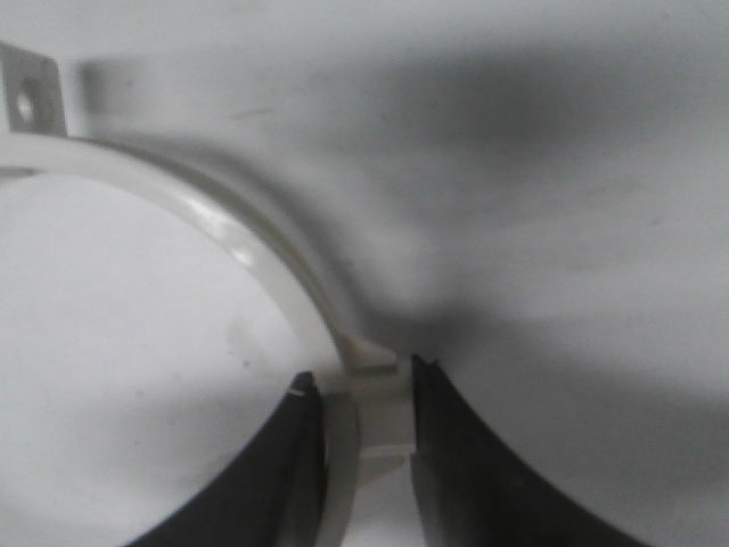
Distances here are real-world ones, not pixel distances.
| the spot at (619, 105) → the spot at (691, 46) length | 19 millimeters |
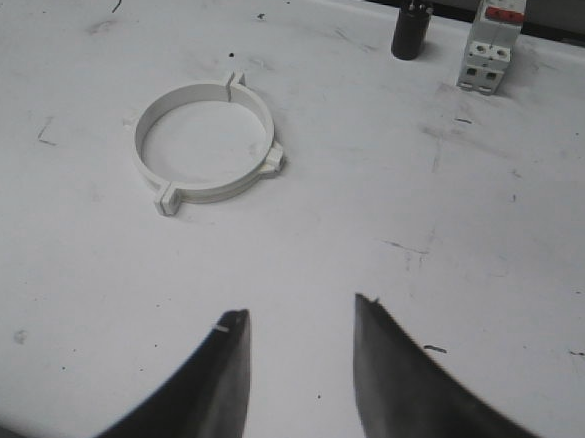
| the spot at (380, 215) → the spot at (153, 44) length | 294 millimeters |
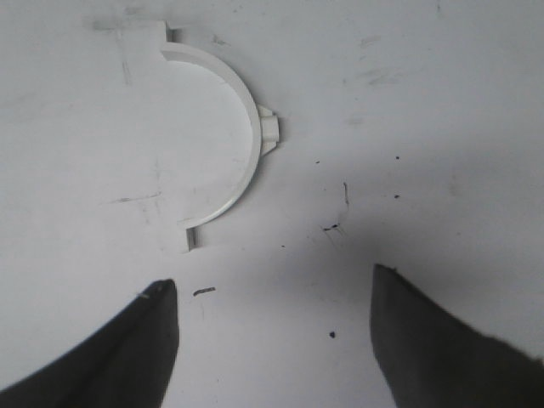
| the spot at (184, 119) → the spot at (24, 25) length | 128 millimeters |
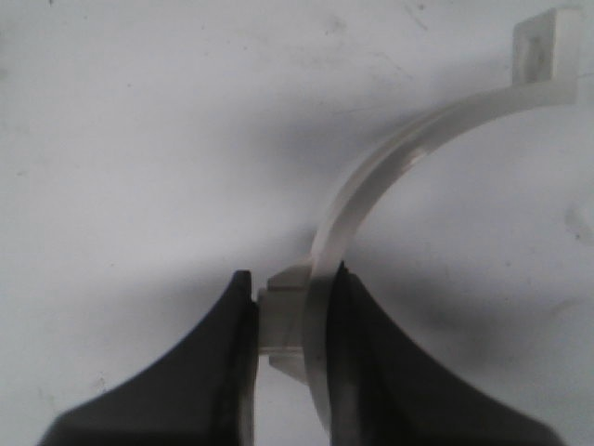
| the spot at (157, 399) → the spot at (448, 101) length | 145 millimeters |
